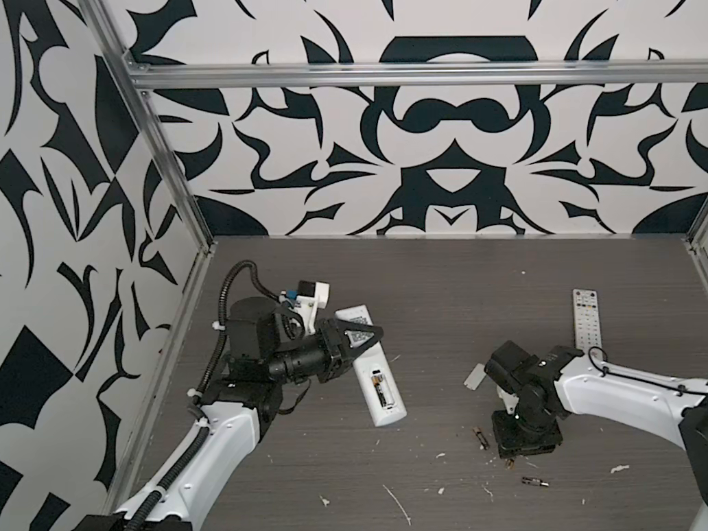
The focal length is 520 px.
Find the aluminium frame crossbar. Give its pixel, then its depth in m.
(139, 74), 0.939 m
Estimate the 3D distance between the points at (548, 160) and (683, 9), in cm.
35.2
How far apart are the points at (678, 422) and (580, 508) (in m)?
0.410
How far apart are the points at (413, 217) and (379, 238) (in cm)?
10.3
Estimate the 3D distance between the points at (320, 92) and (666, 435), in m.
0.838
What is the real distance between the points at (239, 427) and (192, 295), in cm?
71.7
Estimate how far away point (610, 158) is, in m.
1.129
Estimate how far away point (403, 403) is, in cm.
74.8
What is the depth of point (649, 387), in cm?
55.6
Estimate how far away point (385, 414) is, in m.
0.726
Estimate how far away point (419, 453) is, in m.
0.901
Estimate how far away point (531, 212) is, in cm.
122.6
